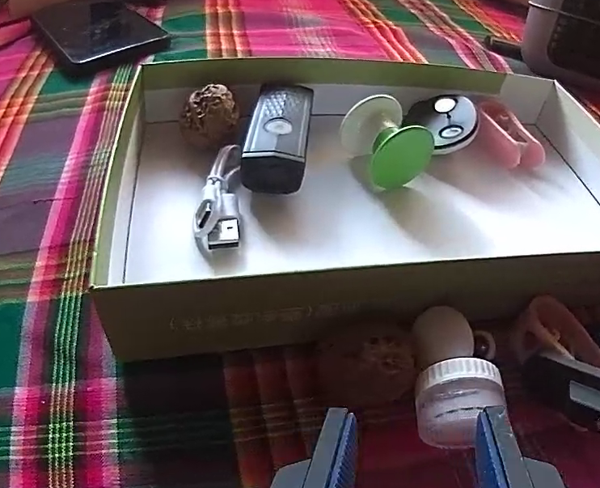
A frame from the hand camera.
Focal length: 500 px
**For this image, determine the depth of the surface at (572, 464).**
About 13.6 centimeters.

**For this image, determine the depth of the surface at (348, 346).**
About 14.2 centimeters.

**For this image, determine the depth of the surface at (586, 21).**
About 31.4 centimeters.

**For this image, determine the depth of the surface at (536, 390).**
About 14.7 centimeters.

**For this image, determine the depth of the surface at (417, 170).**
About 22.4 centimeters.

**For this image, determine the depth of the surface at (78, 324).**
About 16.6 centimeters.

